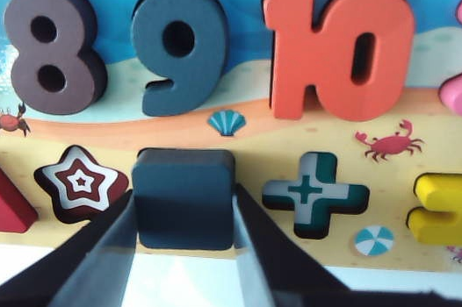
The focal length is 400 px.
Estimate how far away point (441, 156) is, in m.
0.129
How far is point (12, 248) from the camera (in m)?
0.162
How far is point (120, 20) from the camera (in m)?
0.121
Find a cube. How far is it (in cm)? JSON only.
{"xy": [184, 198], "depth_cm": 11.9}
